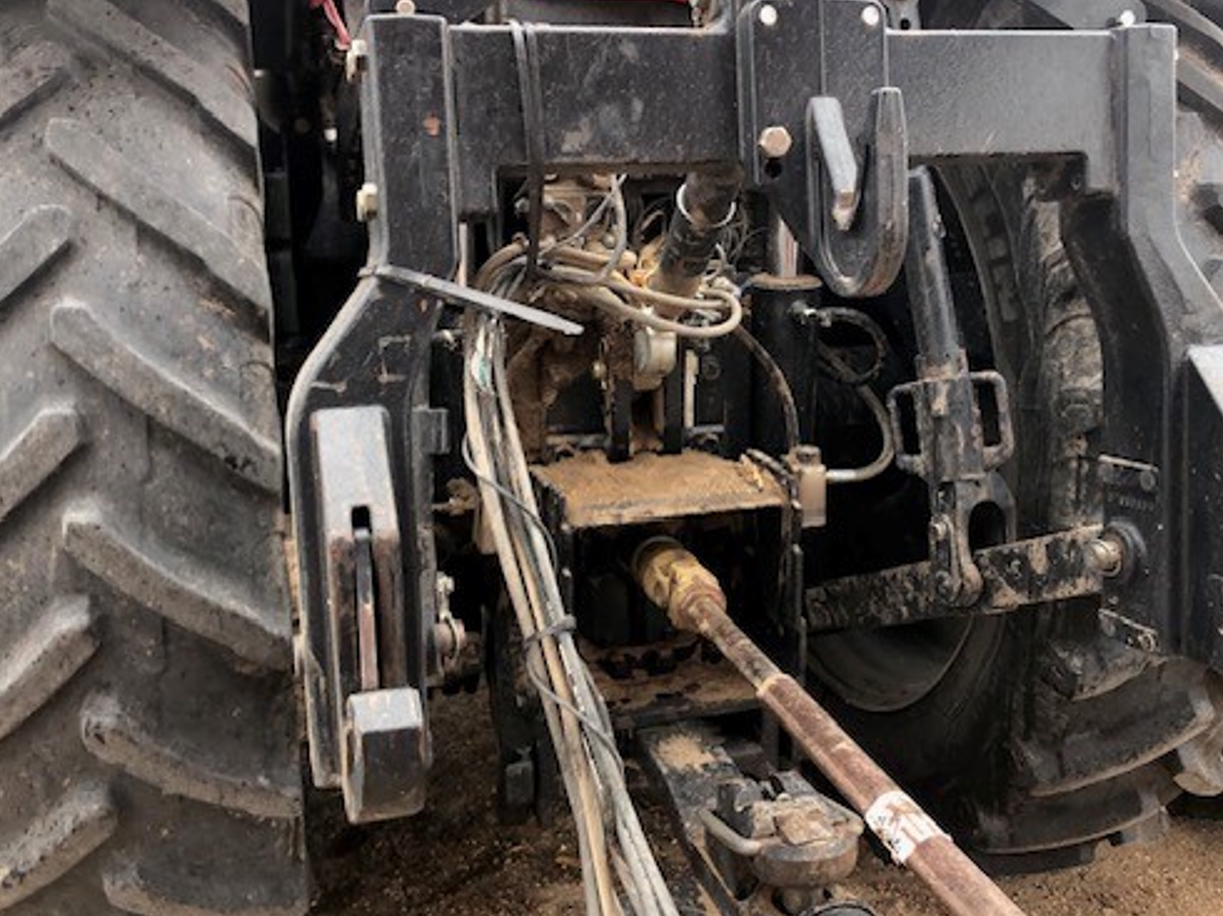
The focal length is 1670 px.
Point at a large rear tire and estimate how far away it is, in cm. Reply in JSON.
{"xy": [1049, 353], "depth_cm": 305.6}
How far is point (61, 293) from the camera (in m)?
2.356
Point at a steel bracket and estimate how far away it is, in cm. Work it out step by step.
Location: (363, 627)
Edges: (348, 408), (378, 817)
Apparent span = √((378 − 348)² + (817 − 408)²) = 410 px
Physical span ≈ 53.1 cm
Depth = focal length × physical span ÷ apparent span = 1670 × 53.1 ÷ 410 = 216.3 cm
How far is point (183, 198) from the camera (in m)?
2.487
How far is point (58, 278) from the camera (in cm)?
236.6
